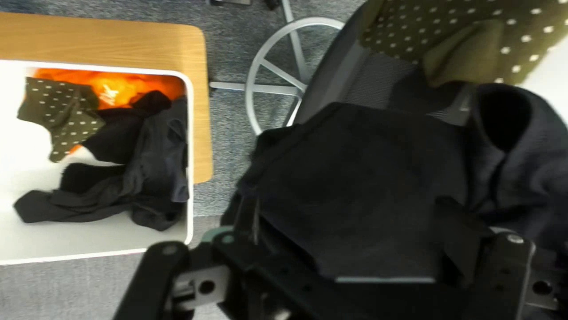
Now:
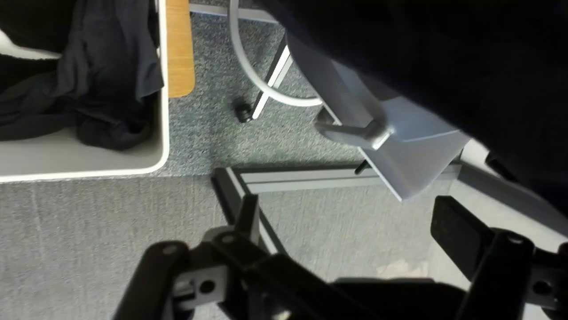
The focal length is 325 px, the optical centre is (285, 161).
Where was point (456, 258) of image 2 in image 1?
on the gripper
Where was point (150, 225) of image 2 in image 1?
hidden
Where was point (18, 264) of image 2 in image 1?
[68, 290]
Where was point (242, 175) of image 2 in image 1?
hidden
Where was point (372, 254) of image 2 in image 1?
hidden
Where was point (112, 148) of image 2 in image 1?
[155, 228]
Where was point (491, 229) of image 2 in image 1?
on the gripper
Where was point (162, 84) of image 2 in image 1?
[189, 196]
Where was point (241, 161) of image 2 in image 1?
hidden
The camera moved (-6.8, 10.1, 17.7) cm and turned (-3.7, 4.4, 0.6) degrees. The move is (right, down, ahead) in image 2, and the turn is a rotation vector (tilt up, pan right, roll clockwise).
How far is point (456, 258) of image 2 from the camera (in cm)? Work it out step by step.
Match in image 1: it moves with the camera, so can't triangulate
Estimated depth ≈ 13.8 cm
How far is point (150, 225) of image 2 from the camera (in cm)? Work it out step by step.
Match in image 1: hidden, so can't triangulate
Estimated depth ≈ 128.7 cm
